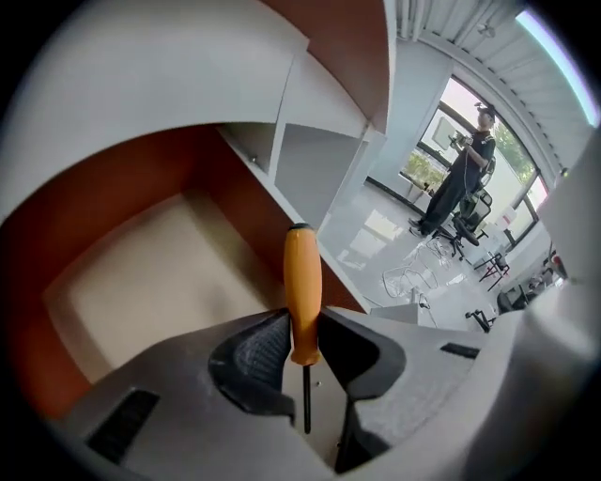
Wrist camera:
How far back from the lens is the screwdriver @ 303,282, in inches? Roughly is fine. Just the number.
4
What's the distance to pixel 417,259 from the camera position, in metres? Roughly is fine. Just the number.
1.23
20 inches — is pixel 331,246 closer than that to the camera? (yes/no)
no
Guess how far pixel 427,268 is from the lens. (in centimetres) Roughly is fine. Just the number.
119
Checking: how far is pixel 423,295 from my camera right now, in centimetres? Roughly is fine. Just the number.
89
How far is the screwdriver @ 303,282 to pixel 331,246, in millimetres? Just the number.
931
